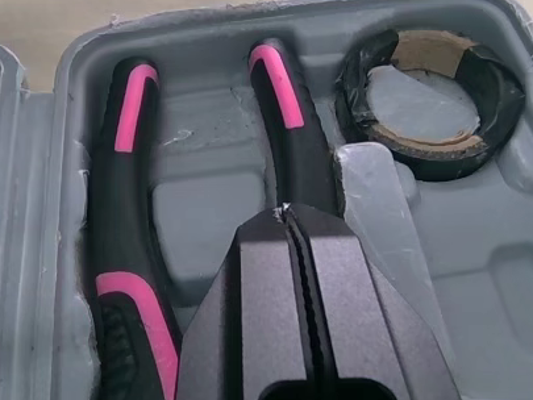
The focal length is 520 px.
**If I flick the black tape roll sideways toward whichever left-or-right border of the image is closest, does it go left or right?**
right

**Seen through the front of a slide of this image, which side holds the black tape roll, right or left?**
right

